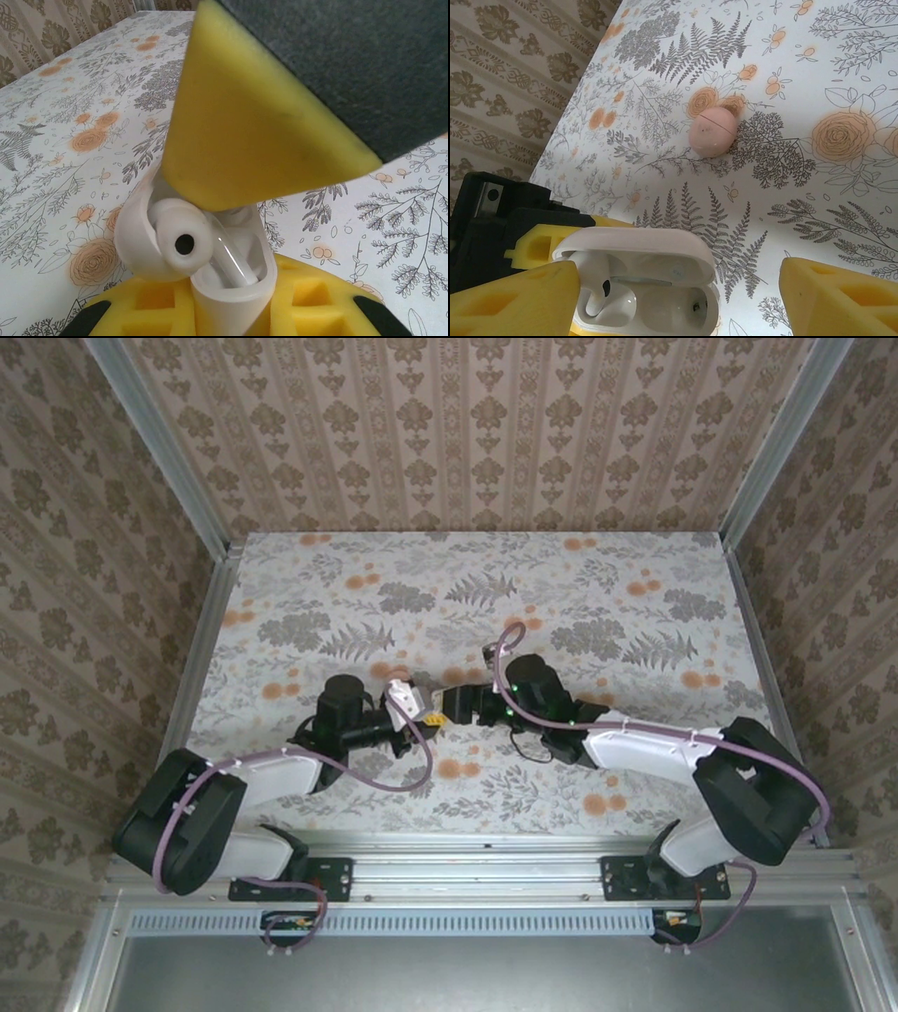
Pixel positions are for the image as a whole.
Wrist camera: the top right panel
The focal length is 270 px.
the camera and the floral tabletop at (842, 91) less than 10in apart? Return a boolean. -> true
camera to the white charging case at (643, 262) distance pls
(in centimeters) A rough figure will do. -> 10cm
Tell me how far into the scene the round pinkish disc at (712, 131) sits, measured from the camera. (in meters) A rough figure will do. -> 0.25m
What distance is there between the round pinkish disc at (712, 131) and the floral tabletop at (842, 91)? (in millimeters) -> 106mm
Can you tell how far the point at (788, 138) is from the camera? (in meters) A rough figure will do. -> 0.22m
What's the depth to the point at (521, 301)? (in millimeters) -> 65mm
